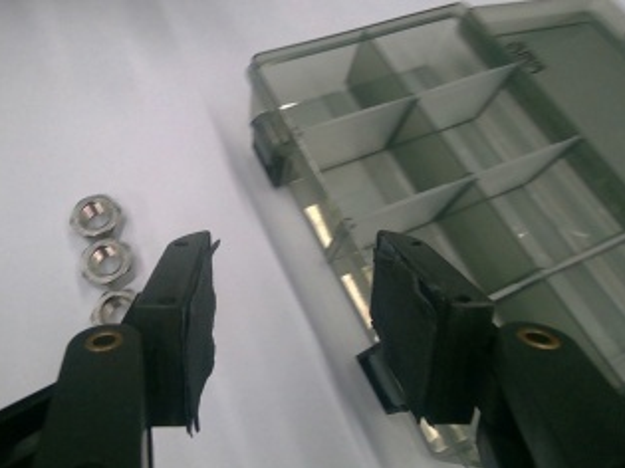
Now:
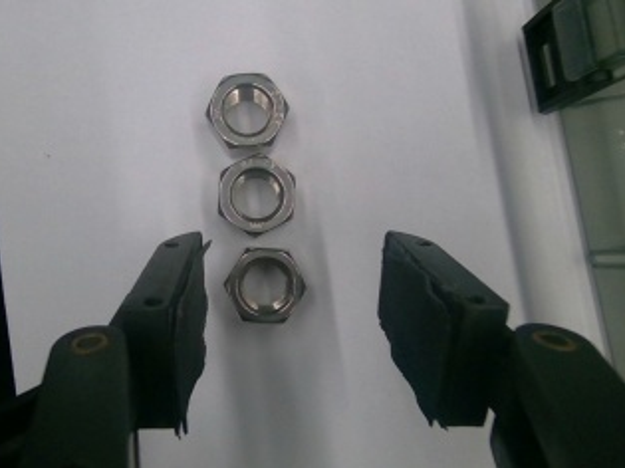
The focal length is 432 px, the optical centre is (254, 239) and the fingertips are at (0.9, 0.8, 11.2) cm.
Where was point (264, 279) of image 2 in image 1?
[116, 311]
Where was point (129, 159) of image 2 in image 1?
[24, 260]
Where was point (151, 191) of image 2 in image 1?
[39, 276]
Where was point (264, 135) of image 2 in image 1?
[108, 226]
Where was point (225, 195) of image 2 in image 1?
[85, 264]
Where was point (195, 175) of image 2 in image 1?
[68, 261]
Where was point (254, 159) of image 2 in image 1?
[102, 240]
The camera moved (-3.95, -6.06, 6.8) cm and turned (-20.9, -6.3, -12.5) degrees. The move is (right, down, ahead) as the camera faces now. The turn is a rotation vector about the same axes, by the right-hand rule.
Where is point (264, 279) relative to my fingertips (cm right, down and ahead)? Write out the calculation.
Match in image 1: (116, 311)
Lens distortion: small
Without the rotation = (116, 311) rotated by (20.9, 6.3, 12.5) degrees = (170, 126)
Parallax in y = 126 − 279 = -153 px
Pixels from centre = 126 − 239 = -113 px
Depth = (focal length × move down − pixels from centre × move ahead) / parallax = (432 × (-6.06) − (-113) × 6.8) / (-153) = (-2617.92 − (-768.4)) / (-153) = -1849.52 / (-153) = 12.1 cm
Right of the camera = (x − centre x) × depth / focal length = (264 − 254) × 12.1 / 432 = 0.3 cm
Down from the camera = (y − centre y) × depth / focal length = (279 − 239) × 12.1 / 432 = 1.1 cm
From the fingertips = (right, down, depth) − fingertips = (0.3, 1.1, 12.1) − (0.9, 0.8, 11.2) = (-0.6, 0.3, 0.9) cm
Between the fingers? maybe
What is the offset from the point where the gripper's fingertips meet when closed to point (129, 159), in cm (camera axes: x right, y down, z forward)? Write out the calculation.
Match in image 1: (24, 260)
Lens distortion: small
Without the rotation = (24, 260) rotated by (20.9, 6.3, 12.5) degrees = (87, 54)
Parallax in y = 54 − 159 = -105 px
Pixels from centre = 54 − 239 = -185 px
Depth = (focal length × move down − pixels from centre × move ahead) / parallax = (432 × (-6.06) − (-185) × 6.8) / (-105) = (-2617.92 − (-1258)) / (-105) = -1359.92 / (-105) = 13.0 cm
Right of the camera = (x − centre x) × depth / focal length = (129 − 254) × 13.0 / 432 = -3.8 cm
Down from the camera = (y − centre y) × depth / focal length = (159 − 239) × 13.0 / 432 = -2.4 cm
From the fingertips = (right, down, depth) − fingertips = (-3.8, -2.4, 13.0) − (0.9, 0.8, 11.2) = (-4.7, -3.2, 1.8) cm
Between the fingers? no
